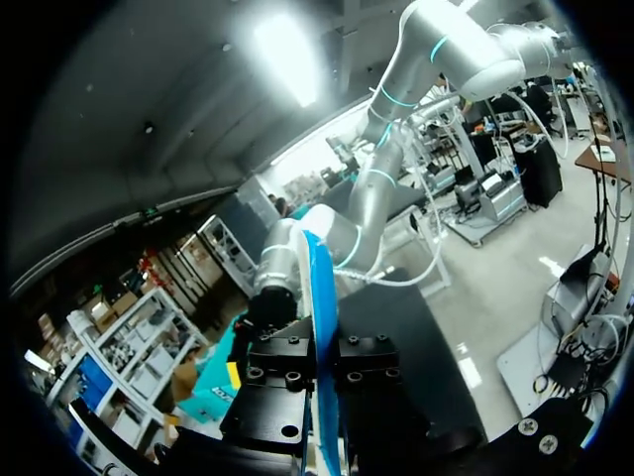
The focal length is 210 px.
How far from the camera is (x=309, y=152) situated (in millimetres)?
4493

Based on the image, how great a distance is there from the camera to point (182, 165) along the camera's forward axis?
2984 mm

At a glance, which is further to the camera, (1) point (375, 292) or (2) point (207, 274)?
(2) point (207, 274)

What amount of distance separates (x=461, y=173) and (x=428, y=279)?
4.084 feet

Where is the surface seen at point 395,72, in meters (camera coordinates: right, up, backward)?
(0.136, 0.318, -0.276)

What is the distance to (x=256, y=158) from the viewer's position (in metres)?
4.552

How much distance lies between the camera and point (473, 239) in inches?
57.40

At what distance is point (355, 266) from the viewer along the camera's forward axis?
398 mm

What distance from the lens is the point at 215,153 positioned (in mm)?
3496

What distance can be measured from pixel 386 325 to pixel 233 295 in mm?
3788

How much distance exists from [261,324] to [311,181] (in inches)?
174.51

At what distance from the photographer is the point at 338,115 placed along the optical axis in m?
3.982

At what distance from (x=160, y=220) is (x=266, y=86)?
305.8 centimetres

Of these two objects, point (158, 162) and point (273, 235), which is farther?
point (158, 162)

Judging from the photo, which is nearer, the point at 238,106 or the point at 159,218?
the point at 238,106

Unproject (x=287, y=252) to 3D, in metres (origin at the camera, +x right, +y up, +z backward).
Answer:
(-0.071, -0.018, -0.426)

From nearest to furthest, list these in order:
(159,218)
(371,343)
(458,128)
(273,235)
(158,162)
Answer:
(371,343) → (273,235) → (458,128) → (158,162) → (159,218)

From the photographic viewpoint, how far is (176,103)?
5.425 feet

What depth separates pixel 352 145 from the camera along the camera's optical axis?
124.1 cm

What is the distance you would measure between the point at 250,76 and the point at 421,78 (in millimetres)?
2946

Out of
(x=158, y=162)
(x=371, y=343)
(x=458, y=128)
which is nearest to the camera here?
(x=371, y=343)

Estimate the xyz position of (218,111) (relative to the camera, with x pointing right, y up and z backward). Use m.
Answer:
(-1.576, 1.995, -2.417)

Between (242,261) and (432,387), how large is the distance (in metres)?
3.911
